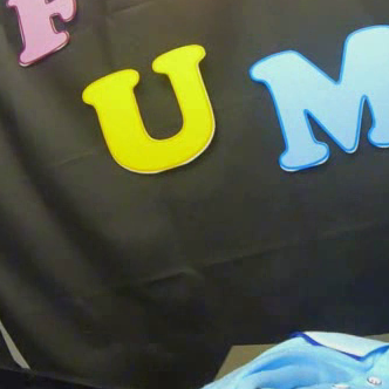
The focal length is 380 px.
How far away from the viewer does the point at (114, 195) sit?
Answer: 0.934m
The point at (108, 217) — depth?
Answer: 0.936m
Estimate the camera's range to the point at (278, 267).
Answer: 0.855m
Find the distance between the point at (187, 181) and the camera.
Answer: 0.898m
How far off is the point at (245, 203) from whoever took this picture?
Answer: 0.865m
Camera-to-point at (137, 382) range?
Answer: 0.932m
